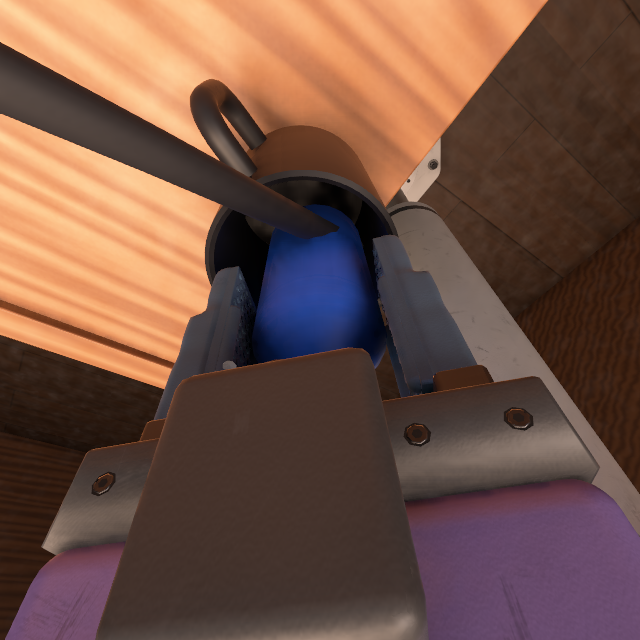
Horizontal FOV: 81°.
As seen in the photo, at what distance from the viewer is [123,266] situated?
0.268 meters

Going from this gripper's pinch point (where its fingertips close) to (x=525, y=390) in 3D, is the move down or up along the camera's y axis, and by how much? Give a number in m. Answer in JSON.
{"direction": "down", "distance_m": 0.030}

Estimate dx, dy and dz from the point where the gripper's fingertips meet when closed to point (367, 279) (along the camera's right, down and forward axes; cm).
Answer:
(2.2, 0.1, -1.2)

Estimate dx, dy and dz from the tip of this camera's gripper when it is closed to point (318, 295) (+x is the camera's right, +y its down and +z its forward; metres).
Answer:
(0.003, 0.009, -0.035)

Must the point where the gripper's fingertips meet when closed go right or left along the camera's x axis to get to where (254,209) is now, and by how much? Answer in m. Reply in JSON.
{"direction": "left", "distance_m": 0.019}

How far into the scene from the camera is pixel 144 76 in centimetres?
19.7

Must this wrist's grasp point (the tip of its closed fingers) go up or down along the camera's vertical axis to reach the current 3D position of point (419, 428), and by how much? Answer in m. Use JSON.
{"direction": "down", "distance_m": 0.037}

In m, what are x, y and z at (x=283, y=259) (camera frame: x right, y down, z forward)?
(-0.015, -0.024, 0.148)

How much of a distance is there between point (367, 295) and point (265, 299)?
0.036m

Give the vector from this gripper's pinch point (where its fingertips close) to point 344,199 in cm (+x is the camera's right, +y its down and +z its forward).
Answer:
(1.9, -6.1, 8.2)

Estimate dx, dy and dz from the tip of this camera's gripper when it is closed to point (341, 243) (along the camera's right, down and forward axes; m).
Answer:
(0.012, -0.015, -0.001)

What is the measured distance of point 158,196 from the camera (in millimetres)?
238

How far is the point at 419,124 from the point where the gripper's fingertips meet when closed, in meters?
0.131

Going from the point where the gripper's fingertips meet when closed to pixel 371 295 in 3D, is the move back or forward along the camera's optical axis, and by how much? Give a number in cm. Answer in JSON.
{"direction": "back", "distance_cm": 2.2}

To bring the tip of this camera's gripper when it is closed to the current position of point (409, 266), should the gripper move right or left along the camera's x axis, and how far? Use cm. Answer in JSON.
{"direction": "right", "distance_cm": 3.4}

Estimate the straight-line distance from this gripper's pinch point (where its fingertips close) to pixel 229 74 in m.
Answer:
0.130

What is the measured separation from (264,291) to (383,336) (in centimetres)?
4.8

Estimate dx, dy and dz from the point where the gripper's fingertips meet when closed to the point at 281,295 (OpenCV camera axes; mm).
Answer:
(-10, 9, -32)

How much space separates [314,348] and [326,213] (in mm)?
87

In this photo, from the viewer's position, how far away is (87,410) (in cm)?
150.3
